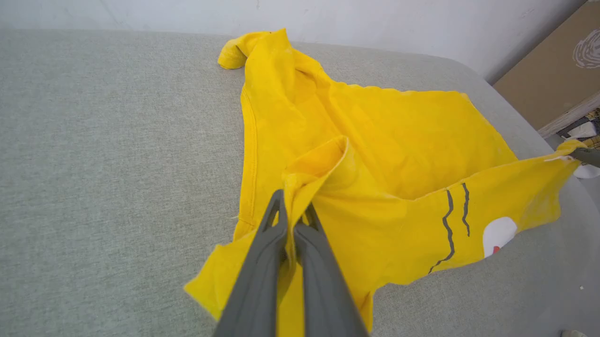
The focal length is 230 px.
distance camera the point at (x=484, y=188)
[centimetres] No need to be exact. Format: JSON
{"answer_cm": 22}

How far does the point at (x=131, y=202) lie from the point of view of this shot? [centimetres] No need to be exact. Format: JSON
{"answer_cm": 17}

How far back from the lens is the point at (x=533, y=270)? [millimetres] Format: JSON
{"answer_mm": 282}

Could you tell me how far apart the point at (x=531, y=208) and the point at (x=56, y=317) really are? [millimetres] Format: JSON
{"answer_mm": 435}

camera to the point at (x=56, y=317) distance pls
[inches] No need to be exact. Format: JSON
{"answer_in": 5}

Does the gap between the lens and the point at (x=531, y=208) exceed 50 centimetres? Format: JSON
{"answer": false}

